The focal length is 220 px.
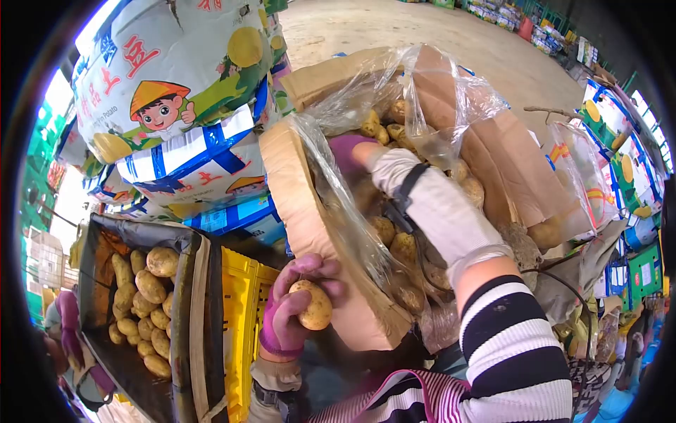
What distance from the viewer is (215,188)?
0.42 meters

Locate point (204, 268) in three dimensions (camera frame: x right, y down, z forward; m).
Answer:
(-0.209, 0.059, 0.262)

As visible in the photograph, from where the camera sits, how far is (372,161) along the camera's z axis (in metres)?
0.34

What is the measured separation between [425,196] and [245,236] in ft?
1.87

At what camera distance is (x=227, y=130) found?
0.32 m

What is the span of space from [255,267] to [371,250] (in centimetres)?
25.7

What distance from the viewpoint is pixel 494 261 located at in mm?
193

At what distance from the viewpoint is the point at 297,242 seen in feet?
1.00

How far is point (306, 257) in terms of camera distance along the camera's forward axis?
26.3 cm

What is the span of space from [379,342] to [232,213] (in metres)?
0.54

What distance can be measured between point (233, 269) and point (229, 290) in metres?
0.05

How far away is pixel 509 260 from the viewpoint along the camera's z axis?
19.8 cm

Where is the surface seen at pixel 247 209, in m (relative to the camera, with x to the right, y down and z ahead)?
(-0.296, -0.053, 0.587)

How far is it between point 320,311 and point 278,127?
0.31 meters

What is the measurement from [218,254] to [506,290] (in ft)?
1.24

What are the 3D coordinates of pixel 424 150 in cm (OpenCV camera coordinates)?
(17.9, -18.3, 46.3)

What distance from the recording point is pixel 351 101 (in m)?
0.38

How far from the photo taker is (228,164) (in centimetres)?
36.6
